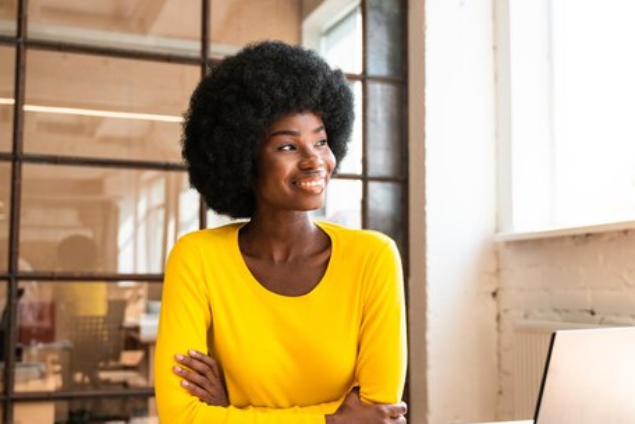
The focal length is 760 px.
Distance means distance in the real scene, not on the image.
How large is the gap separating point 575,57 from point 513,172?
53cm

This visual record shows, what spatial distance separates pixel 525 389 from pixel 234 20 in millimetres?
1890

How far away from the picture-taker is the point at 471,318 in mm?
3223

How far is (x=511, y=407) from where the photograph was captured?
3.15 metres

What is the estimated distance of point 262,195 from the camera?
183 cm

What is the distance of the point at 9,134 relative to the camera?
269cm

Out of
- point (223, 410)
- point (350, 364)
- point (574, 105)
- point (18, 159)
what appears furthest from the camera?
point (574, 105)

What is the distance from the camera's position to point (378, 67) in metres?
3.32

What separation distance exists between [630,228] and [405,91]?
1.22 meters

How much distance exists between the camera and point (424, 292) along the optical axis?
3171 millimetres

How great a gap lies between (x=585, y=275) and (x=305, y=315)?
1525 mm

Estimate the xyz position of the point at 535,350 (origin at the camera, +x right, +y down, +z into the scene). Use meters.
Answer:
(0.85, 0.54, 2.96)

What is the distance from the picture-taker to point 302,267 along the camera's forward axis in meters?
1.75

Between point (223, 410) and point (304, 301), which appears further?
point (304, 301)

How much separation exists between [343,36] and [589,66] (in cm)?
102

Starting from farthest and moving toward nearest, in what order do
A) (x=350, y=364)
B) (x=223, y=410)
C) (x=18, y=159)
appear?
1. (x=18, y=159)
2. (x=350, y=364)
3. (x=223, y=410)

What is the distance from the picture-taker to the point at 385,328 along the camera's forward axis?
1.64m

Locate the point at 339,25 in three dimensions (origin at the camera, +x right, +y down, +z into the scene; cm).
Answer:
(9, -80, 329)

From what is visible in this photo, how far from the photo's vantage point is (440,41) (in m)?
3.29

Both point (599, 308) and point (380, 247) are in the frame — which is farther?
point (599, 308)

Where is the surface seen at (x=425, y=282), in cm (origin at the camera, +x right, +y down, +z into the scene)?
(45, 29, 316)

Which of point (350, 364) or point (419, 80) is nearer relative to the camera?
point (350, 364)

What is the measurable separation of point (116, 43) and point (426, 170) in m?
1.36
